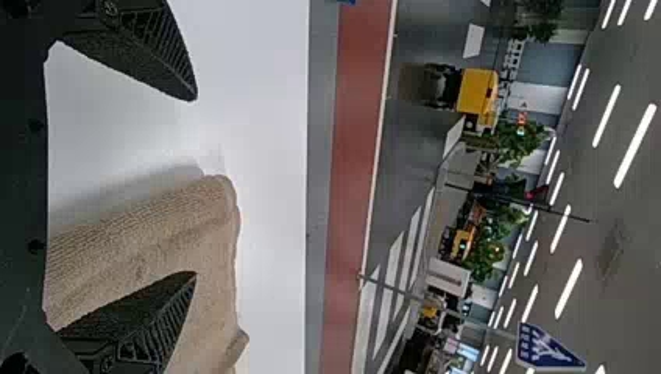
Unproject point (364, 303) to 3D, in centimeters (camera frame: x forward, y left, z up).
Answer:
(411.3, -40.6, -143.5)

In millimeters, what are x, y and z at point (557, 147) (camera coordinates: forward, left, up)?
(11300, -7649, 1296)

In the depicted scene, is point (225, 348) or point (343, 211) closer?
point (225, 348)

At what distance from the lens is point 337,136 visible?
2317 millimetres

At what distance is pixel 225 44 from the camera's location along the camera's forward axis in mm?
285

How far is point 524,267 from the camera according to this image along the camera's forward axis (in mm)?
10314

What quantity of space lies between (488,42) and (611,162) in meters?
4.128

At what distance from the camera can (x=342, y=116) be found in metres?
2.303

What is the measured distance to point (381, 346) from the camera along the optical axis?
581.8 centimetres

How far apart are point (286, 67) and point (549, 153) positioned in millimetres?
14303

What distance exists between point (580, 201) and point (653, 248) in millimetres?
3714

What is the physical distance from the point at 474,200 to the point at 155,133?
14.116 metres

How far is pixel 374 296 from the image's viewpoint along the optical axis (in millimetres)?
4543

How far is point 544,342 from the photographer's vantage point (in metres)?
2.802

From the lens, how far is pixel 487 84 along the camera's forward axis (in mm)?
4118

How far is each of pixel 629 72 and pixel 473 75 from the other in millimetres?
4383

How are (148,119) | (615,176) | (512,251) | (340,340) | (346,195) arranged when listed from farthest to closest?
(512,251) → (615,176) → (340,340) → (346,195) → (148,119)

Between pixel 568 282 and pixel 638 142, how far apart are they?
9.040 ft

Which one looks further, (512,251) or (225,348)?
(512,251)

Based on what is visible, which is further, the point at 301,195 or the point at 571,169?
the point at 571,169

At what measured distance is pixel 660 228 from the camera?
11.801ft

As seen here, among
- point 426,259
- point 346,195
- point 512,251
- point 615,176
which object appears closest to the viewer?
point 346,195

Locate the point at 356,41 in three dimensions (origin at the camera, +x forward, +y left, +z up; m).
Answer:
(2.212, -0.168, 0.949)
